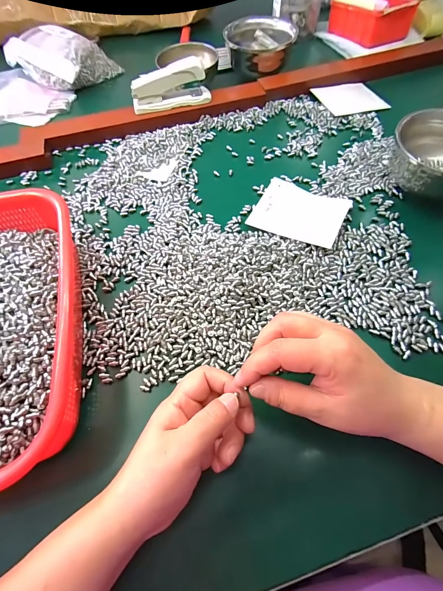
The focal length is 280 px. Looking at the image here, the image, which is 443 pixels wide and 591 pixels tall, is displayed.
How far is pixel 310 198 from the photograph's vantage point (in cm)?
37.4

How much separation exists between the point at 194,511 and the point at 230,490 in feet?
0.116

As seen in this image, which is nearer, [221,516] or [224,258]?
[221,516]

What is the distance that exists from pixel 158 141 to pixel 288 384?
1.355ft

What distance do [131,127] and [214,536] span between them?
0.556m

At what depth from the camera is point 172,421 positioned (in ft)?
0.655

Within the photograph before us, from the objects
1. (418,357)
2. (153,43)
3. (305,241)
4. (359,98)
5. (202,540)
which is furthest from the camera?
(153,43)

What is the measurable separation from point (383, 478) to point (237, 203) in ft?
1.109

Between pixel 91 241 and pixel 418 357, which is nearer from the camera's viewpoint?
pixel 418 357

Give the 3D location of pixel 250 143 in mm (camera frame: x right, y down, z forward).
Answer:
(46, -243, 448)

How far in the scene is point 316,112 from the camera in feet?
1.528

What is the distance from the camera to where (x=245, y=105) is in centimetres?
48.0

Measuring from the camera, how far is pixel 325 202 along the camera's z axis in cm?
36.6

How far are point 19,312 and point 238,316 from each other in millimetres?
212

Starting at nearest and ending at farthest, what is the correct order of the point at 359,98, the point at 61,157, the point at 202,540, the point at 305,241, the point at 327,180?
the point at 202,540 < the point at 305,241 < the point at 327,180 < the point at 61,157 < the point at 359,98

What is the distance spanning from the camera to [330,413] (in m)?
0.193

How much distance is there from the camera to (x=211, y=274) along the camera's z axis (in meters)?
0.316

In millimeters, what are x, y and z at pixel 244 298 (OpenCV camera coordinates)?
(25, 4, 302)

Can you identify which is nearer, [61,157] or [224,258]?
[224,258]

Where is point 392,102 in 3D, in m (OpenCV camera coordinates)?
(0.296, -0.335, 0.485)

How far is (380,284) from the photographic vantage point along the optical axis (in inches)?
12.36

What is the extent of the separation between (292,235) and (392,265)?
0.391ft

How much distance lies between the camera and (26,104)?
1.717ft
